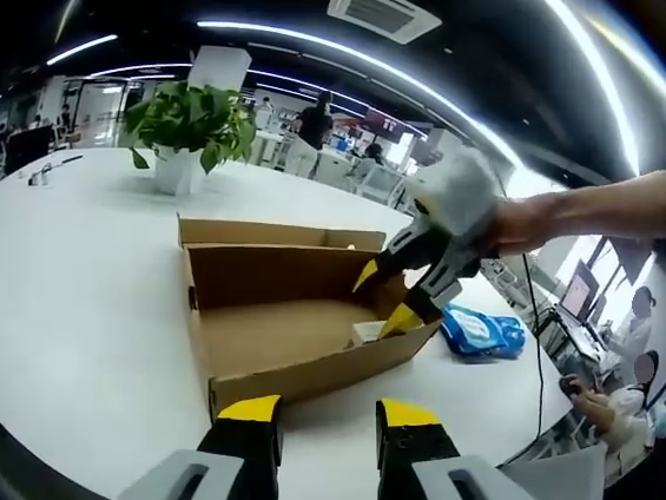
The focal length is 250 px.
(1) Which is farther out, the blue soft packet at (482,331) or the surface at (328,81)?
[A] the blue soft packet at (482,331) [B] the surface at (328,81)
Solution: B
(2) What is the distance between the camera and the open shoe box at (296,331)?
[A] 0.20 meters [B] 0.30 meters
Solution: B
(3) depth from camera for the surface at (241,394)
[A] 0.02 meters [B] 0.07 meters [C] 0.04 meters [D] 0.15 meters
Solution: D
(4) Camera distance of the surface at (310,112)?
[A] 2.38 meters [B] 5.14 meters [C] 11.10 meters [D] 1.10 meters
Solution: A
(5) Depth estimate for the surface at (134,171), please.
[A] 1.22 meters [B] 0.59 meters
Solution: B
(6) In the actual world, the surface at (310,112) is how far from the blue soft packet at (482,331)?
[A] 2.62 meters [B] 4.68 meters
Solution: A
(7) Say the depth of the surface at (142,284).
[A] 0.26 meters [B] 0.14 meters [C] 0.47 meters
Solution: A
